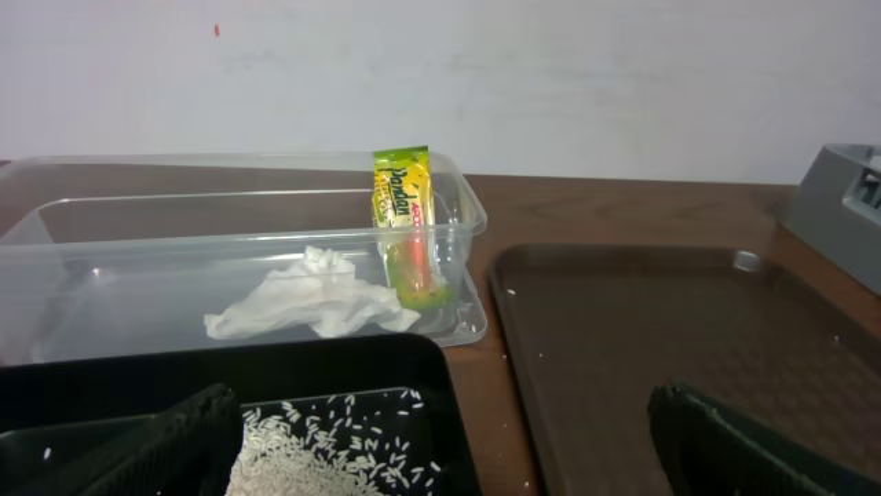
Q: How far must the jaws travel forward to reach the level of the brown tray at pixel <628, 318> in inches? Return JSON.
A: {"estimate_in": 9}
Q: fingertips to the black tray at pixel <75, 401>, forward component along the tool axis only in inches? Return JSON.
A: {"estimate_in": 5}
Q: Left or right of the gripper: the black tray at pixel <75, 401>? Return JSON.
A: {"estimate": "left"}
